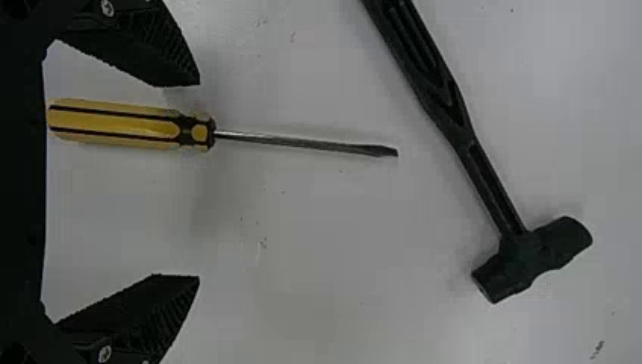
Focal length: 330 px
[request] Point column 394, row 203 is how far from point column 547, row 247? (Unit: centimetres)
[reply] About 9.3 cm
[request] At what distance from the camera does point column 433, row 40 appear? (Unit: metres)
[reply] About 0.185 m
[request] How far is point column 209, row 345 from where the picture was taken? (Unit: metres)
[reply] About 0.212 m
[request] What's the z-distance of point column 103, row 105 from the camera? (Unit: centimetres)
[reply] About 16.4 cm
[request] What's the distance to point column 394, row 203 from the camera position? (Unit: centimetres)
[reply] About 20.2 cm
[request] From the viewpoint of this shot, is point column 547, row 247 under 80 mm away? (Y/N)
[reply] N
